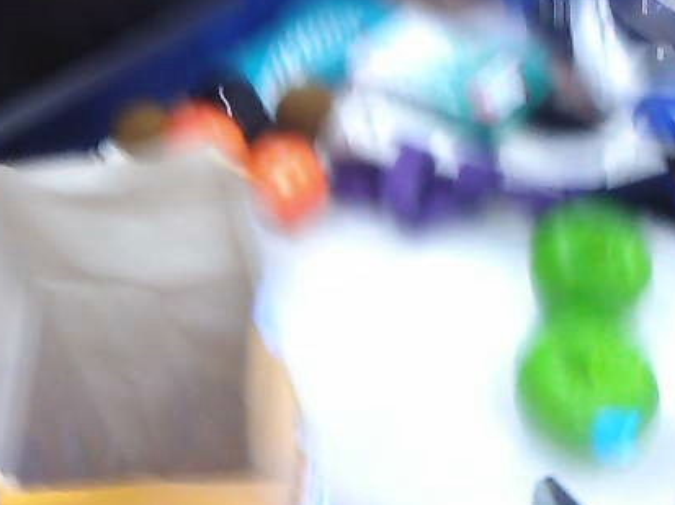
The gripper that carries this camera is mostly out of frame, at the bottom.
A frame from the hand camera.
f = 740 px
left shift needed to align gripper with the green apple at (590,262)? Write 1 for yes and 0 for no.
0
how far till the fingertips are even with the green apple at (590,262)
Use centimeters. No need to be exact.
35 cm in the pointing direction.
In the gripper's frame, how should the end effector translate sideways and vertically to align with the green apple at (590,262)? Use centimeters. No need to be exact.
Move the gripper 18 cm to the right and 20 cm down.
